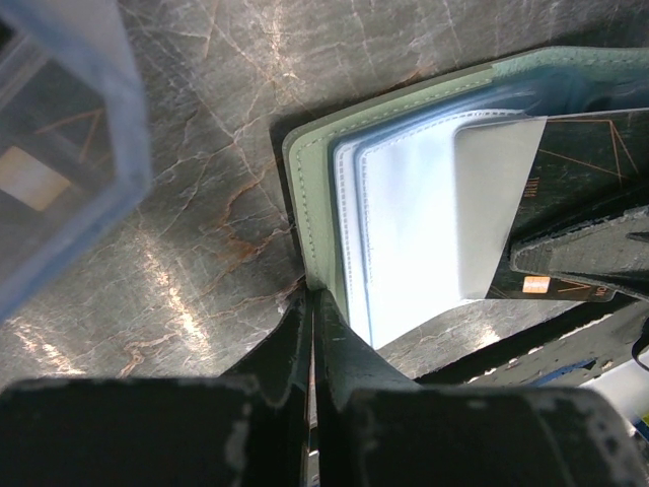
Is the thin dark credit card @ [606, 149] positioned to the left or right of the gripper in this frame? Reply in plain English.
The answer is right.
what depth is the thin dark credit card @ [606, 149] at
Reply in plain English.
Approximately 4.7 inches.
